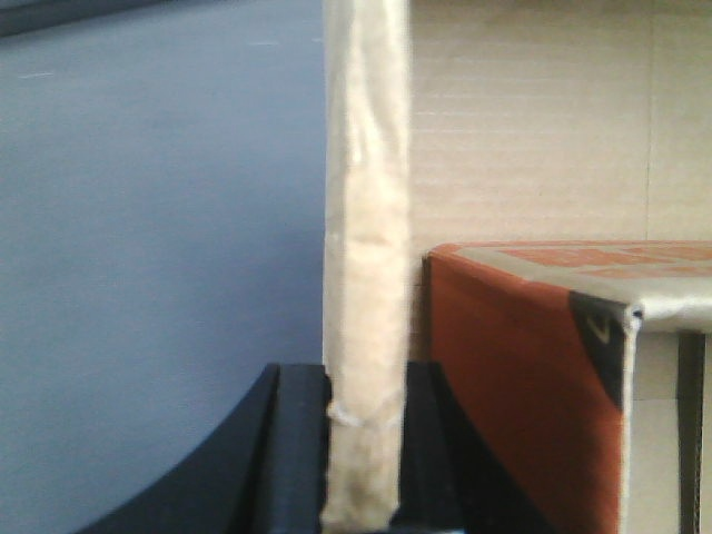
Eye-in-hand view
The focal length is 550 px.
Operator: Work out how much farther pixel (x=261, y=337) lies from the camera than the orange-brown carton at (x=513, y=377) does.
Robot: 41 centimeters
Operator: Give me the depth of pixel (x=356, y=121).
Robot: 9 centimeters
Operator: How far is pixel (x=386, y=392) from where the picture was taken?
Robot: 9 centimeters
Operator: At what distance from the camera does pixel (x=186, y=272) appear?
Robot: 53 centimeters
